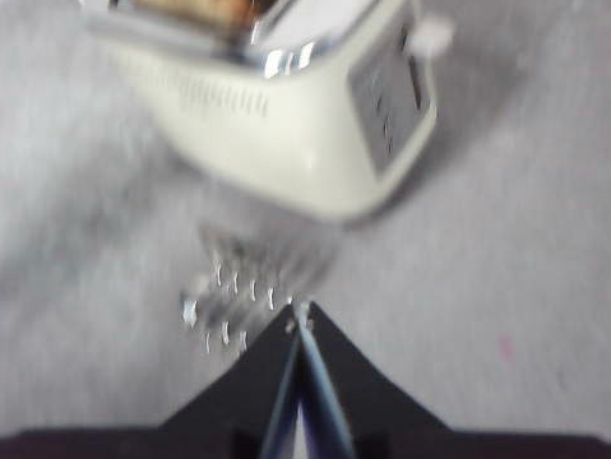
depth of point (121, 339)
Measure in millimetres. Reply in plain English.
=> It's roughly 485 millimeters from the lens.
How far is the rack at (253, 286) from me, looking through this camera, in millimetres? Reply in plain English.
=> Roughly 473 millimeters.
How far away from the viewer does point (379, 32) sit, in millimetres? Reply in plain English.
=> Approximately 358 millimeters.
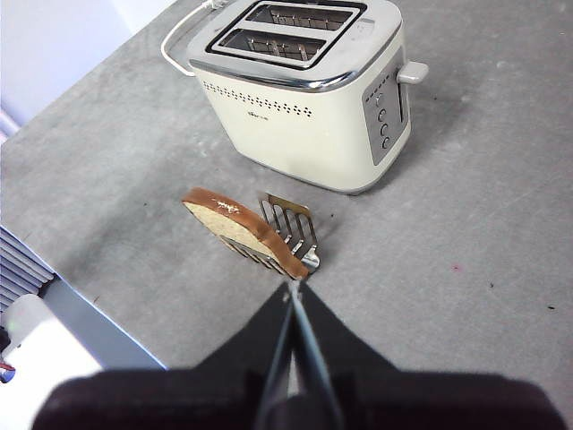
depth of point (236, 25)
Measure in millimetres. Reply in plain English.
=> It's roughly 486 millimeters from the lens.
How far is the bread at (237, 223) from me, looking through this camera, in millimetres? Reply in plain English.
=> Roughly 364 millimeters.
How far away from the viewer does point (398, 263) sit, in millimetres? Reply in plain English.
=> Approximately 443 millimeters.
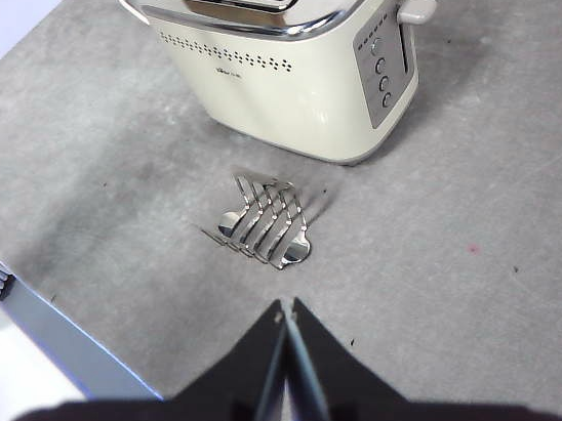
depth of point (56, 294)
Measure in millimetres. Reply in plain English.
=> It's roughly 532 millimeters from the lens.
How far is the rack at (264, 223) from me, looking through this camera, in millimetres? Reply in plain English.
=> Roughly 490 millimeters.
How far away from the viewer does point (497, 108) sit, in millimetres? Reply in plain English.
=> Approximately 468 millimeters.
